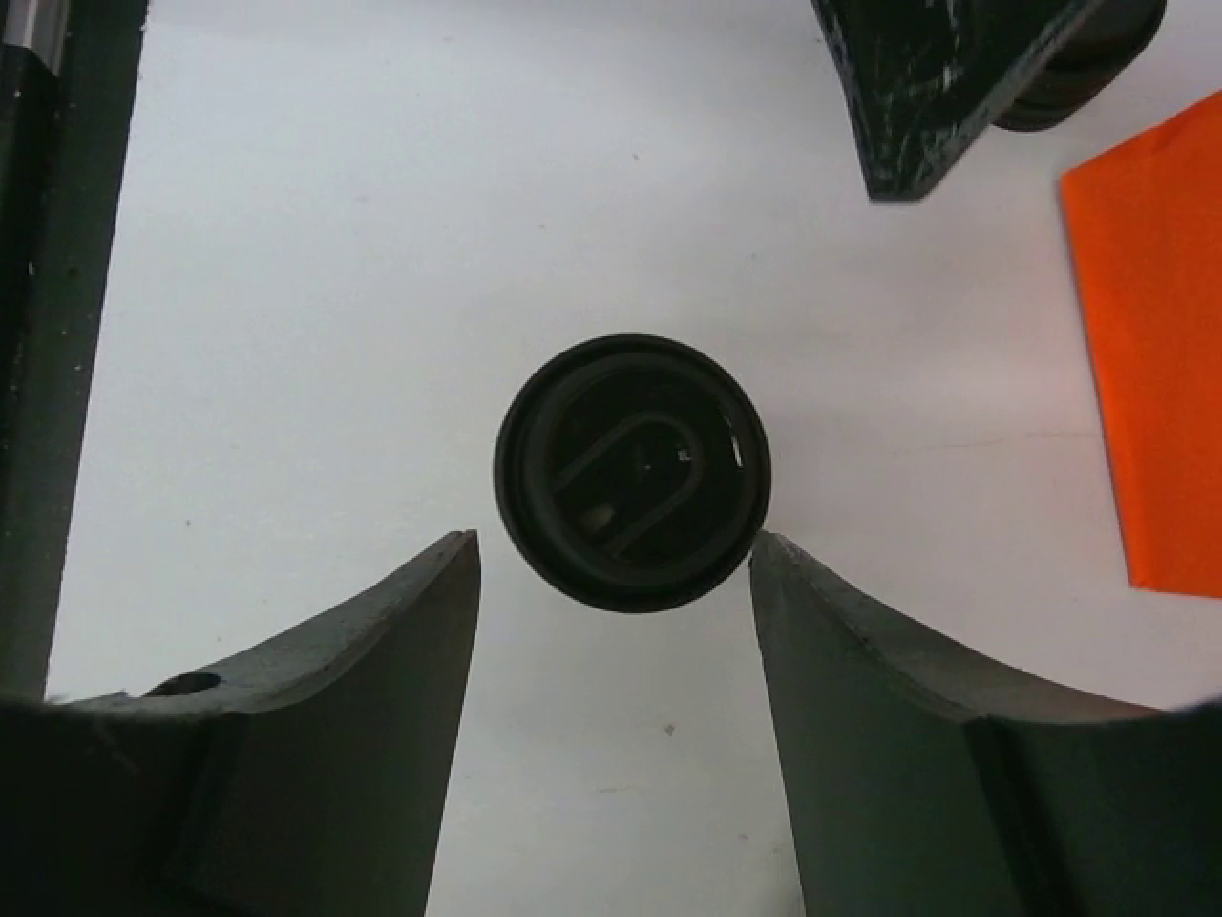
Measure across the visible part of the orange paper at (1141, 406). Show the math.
Actual span ≈ 20.5 cm
Opposite edges: (1141, 134), (1141, 585)
Apparent span = 585 - 134 = 451 px
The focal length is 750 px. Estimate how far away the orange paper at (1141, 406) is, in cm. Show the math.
Distance from the camera = focal length × actual span / apparent span = 750 × 20.5 / 451 = 34.1 cm
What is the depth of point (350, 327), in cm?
31.8
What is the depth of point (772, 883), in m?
0.32
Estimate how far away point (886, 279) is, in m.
0.36
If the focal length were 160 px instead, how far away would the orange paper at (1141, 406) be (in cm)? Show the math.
Distance from the camera = focal length × actual span / apparent span = 160 × 20.5 / 451 = 7.3 cm
